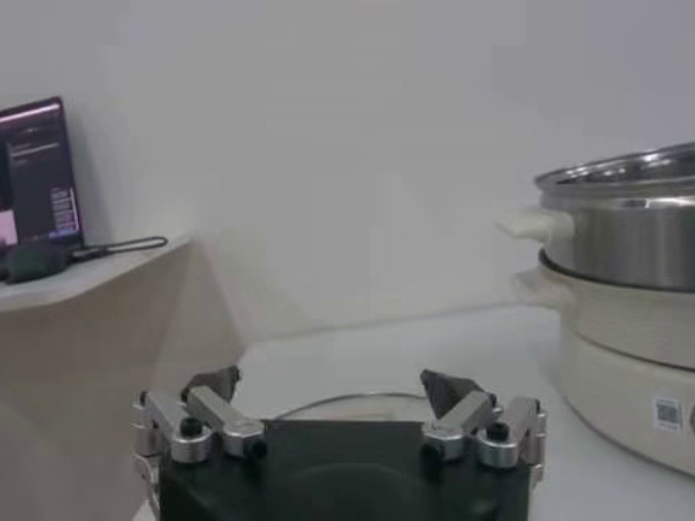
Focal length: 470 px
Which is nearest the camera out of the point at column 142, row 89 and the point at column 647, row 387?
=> Going with the point at column 647, row 387.
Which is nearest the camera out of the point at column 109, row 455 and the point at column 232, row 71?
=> Going with the point at column 232, row 71.
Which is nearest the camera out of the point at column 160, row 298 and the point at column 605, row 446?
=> Going with the point at column 605, row 446.
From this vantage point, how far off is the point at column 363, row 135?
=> Maybe 28.6 inches.
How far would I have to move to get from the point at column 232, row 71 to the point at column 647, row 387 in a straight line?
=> Around 26.4 inches.
